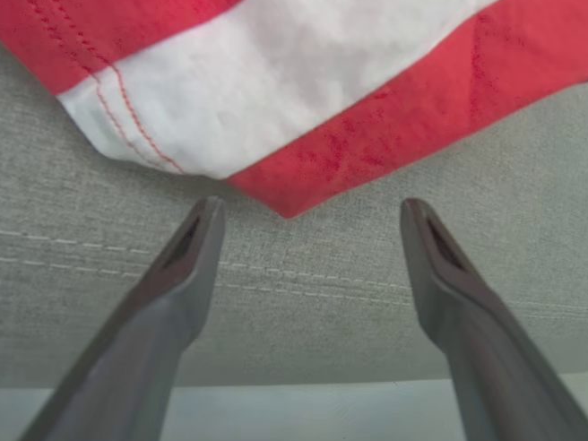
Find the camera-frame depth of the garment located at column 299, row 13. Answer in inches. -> 4.0 inches.
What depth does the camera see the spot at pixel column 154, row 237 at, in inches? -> 5.1 inches.
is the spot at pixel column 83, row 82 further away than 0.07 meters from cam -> Yep.
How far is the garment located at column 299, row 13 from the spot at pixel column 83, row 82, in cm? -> 5.5 centimeters.
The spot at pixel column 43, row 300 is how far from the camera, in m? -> 0.123 meters.
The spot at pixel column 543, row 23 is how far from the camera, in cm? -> 11.8 centimeters.
